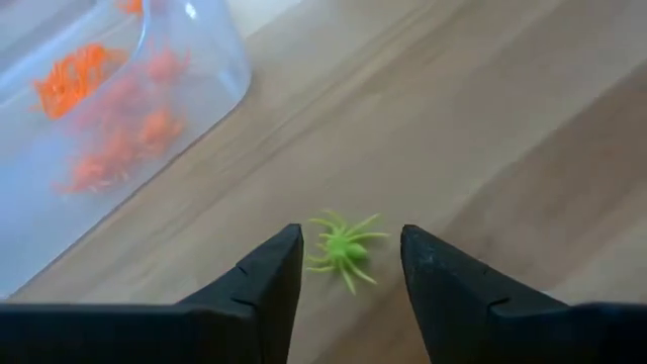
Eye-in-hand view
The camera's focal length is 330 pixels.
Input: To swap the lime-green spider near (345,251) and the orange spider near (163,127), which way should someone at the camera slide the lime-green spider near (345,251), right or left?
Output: left
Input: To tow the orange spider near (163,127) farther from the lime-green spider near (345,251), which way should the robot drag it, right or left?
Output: left
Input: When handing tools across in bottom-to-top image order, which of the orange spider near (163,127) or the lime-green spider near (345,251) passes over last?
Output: the orange spider
